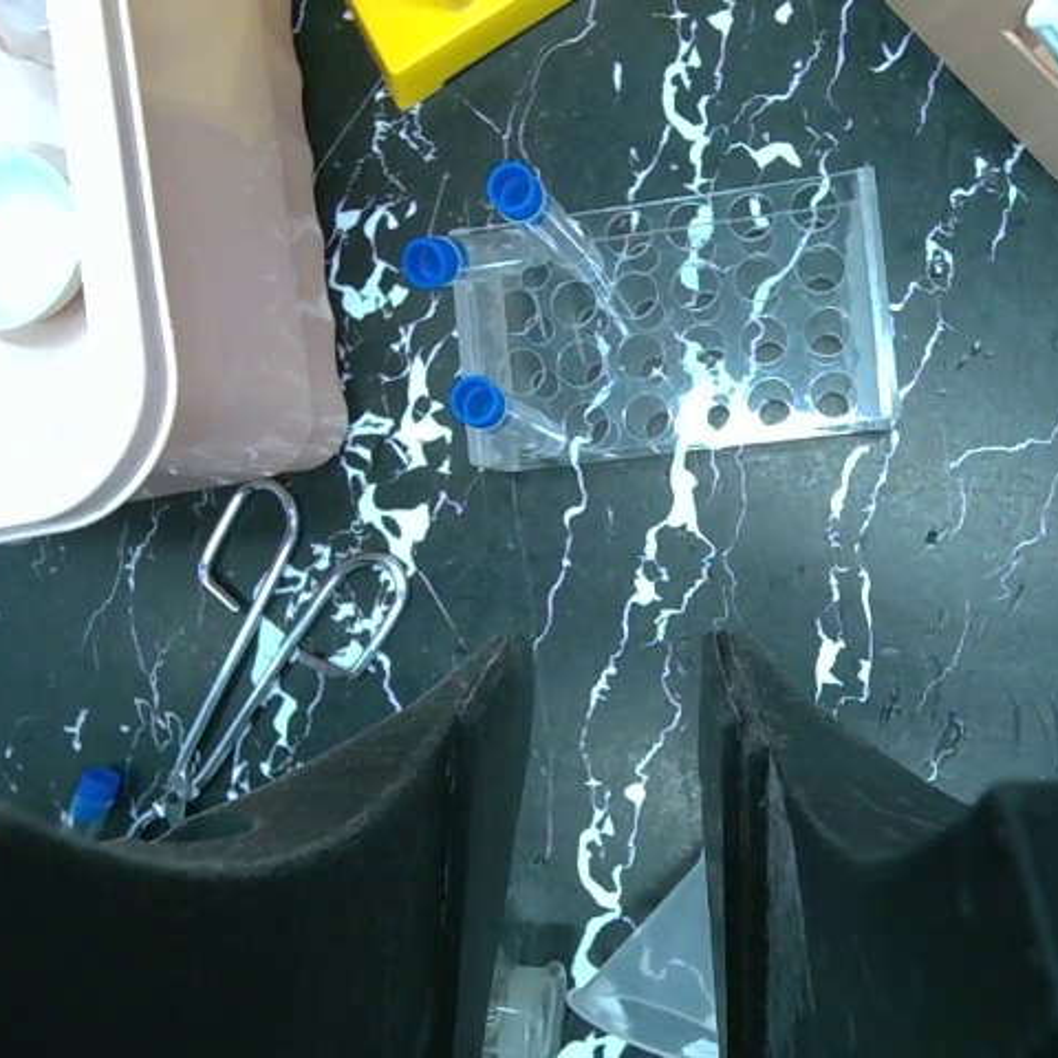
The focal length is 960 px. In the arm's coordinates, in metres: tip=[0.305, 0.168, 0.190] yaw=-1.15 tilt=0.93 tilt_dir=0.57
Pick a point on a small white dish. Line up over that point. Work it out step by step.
Small white dish: pixel (5, 230)
Spot straight below the gripper: (729, 607)
Offset right in the image ≈ -0.260 m
Offset up in the image ≈ 0.138 m
Image right, in the arm's axes = (cos(yaw), sin(yaw)) = (cos(-1.15), sin(-1.15)) = (0.408, -0.913)
Image up, in the arm's axes = (-sin(yaw), cos(yaw)) = (0.913, 0.408)
Move = offset right × image right + offset up × image up = -0.260 × (0.408, -0.913) + 0.138 × (0.913, 0.408) = (0.020, 0.294) m
Goal = tip + move = (0.305, 0.168) + (0.020, 0.294) = (0.325, 0.462) m
Distance to move = √(0.020² + 0.294²) = 0.295 m
Lined up already (within 0.02 m)? 0.295 ≥ 0.02, so no
